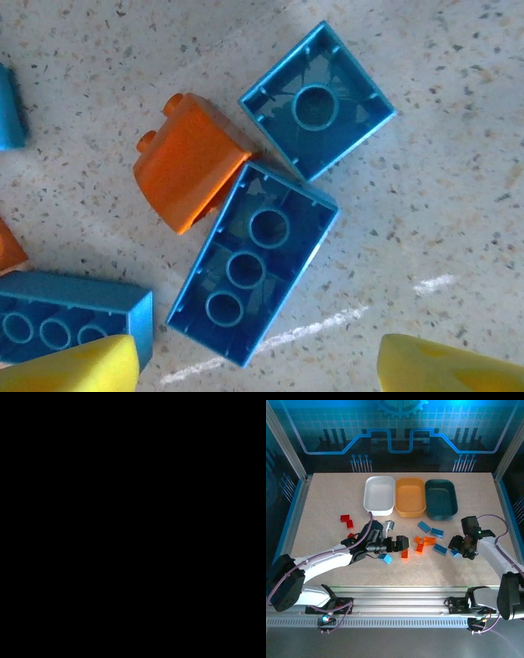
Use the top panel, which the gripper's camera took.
In its own frame, the gripper should go toward the square blue brick at pixel (315,100) by 2 cm to the right and 6 cm up.
Relative to the camera, the orange rounded brick at pixel (188,163) sits at a depth of 10 cm.
Only counting the approach direction, the upturned long blue brick at pixel (252,262) is forward of the fingertip plane by 4 cm.
Lining the jaws up with the orange rounded brick at pixel (188,163) requires a translation of 2 cm to the left and 4 cm up.
